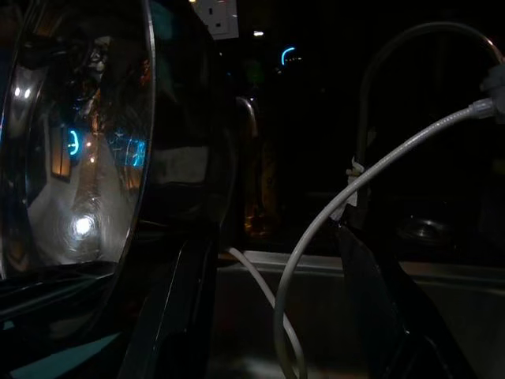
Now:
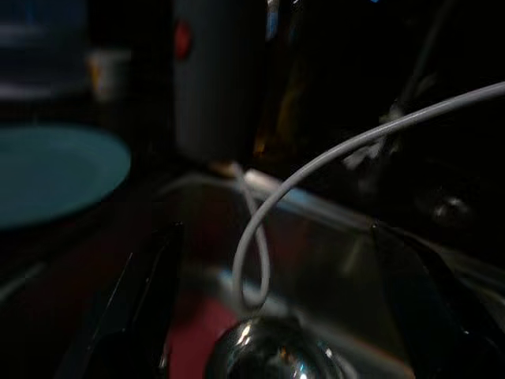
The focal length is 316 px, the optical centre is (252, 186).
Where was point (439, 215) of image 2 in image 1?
[422, 236]
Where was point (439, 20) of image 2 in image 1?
[365, 90]
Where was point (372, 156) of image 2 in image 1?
[353, 205]
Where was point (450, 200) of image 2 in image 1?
[425, 222]
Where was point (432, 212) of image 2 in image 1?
[416, 236]
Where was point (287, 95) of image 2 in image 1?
[264, 175]
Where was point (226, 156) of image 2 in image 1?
[223, 244]
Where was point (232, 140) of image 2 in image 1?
[225, 227]
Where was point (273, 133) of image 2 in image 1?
[259, 210]
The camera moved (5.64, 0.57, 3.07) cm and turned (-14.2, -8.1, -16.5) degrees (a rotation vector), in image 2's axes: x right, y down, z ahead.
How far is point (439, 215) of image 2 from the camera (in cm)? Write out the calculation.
Same point in image 1: (422, 236)
Lens distortion: small
Corrected for the turn = (422, 236) rotated by (14.2, 8.1, 16.5) degrees = (466, 215)
Shift in x = 466 - 439 = 27 px
Pixels from centre = 466 - 252 = 214 px
Depth = (focal length * move right - pixels from centre * move ahead) / shift = (316 * 5.64 - 214 * 3.07) / 27 = (1782.24 - 656.98) / 27 = 1125.26 / 27 = 41.7 cm
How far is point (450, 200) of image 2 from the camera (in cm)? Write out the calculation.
Same point in image 1: (425, 222)
Lens distortion: small
Corrected for the turn = (425, 222) rotated by (14.2, 8.1, 16.5) degrees = (476, 202)
Shift in x = 476 - 450 = 26 px
Pixels from centre = 476 - 252 = 224 px
Depth = (focal length * move right - pixels from centre * move ahead) / shift = (316 * 5.64 - 224 * 3.07) / 26 = (1782.24 - 687.68) / 26 = 1094.56 / 26 = 42.1 cm
